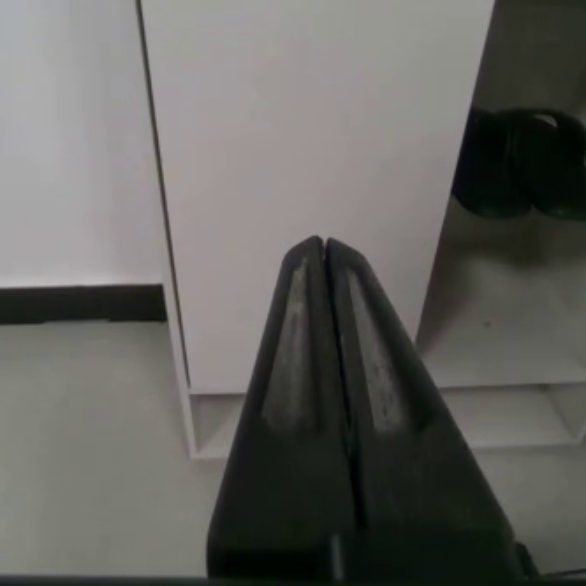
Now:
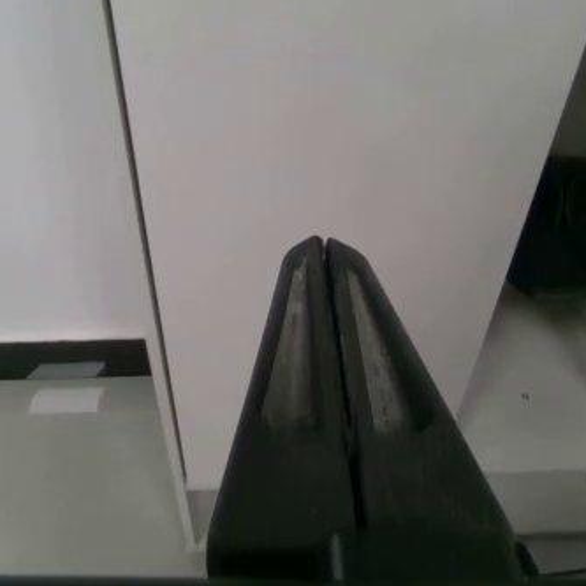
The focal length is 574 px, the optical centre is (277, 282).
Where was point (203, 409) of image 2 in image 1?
[199, 320]
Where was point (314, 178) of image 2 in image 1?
[287, 103]
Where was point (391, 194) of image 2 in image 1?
[350, 117]
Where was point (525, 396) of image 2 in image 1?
[485, 324]
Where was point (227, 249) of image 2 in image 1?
[218, 167]
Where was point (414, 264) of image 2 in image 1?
[373, 181]
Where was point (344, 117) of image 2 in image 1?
[309, 50]
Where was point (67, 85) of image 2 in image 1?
[81, 47]
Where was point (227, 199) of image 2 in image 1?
[217, 122]
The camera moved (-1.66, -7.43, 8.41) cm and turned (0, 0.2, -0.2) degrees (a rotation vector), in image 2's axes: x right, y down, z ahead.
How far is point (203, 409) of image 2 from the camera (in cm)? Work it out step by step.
Match in image 1: (199, 320)
Lens distortion: small
Corrected for the turn = (199, 320) rotated by (0, -0.2, 0.2) degrees = (197, 320)
Disparity in y = 320 − 409 = -89 px
Pixels from centre = 320 − 282 = 38 px
Depth = (focal length × move down − pixels from centre × move ahead) ÷ disparity = (574 × (-7.43) − 38 × 8.41) ÷ (-89) = (-4264.82 − 319.58) ÷ (-89) = -4584.4 ÷ (-89) = 51.5 cm
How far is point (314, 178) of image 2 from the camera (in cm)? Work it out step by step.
Match in image 1: (287, 103)
Lens distortion: small
Corrected for the turn = (287, 103) rotated by (0, -0.2, 0.2) degrees = (286, 103)
Disparity in y = 103 − 178 = -75 px
Pixels from centre = 103 − 282 = -179 px
Depth = (focal length × move down − pixels from centre × move ahead) ÷ disparity = (574 × (-7.43) − (-179) × 8.41) ÷ (-75) = (-4264.82 − (-1505.39)) ÷ (-75) = -2759.43 ÷ (-75) = 36.8 cm
